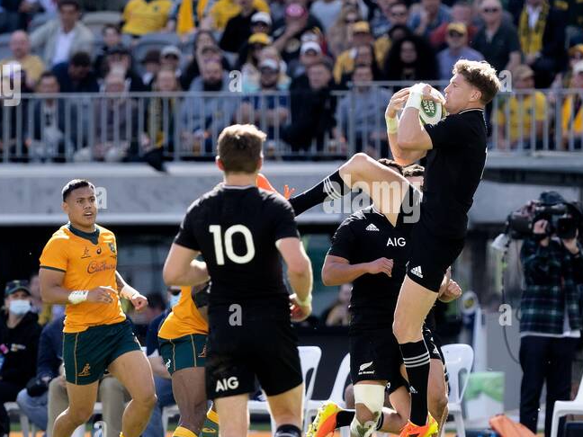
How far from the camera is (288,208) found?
8485 mm

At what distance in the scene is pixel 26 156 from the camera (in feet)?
74.7

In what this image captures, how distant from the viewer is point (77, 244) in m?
12.6

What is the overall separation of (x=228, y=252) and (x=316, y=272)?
14.9 metres

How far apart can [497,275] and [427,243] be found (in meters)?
12.9

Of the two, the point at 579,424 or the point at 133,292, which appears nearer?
the point at 133,292

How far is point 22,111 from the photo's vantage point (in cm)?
2269

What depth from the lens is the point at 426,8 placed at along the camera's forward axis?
22142mm

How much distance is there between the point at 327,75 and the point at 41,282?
31.0 ft

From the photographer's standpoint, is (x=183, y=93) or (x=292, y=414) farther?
(x=183, y=93)

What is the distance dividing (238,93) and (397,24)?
6.31 ft

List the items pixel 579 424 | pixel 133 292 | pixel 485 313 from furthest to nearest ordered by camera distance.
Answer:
pixel 485 313 → pixel 579 424 → pixel 133 292

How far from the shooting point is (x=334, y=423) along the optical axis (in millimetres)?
12423

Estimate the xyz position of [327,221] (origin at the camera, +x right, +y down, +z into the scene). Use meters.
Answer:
(0.41, 0.04, 22.58)

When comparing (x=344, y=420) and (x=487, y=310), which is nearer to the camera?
(x=344, y=420)

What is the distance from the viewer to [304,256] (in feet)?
27.6

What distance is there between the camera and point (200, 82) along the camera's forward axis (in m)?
22.2

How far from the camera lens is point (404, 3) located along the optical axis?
22.8 m

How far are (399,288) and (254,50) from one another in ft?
36.7

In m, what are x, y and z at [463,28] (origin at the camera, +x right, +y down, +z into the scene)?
(1.84, -2.04, 21.11)

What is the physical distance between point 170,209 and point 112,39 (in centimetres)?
218

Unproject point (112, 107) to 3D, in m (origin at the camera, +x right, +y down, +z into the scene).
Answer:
(-2.03, -1.26, 22.49)

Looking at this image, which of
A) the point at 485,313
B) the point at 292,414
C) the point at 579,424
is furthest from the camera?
the point at 485,313
